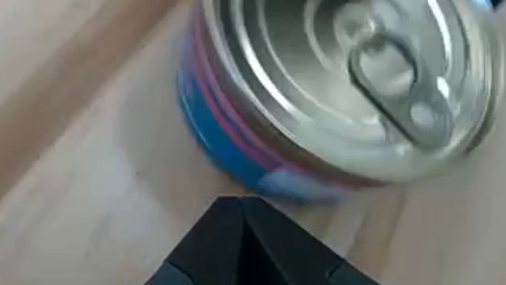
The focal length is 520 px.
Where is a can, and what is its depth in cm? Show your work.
Position in the image: (342, 58)
Edge pixels: (195, 15), (499, 90)
Apparent span = √((499 - 195)² + (90 - 15)²) = 313 px
Real span ≈ 7.7 cm
Depth = focal length · real span / apparent span = 520 · 7.7 / 313 = 12.8 cm
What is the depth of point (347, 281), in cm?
6.8
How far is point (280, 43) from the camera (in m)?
0.118
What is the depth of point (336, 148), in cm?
11.2
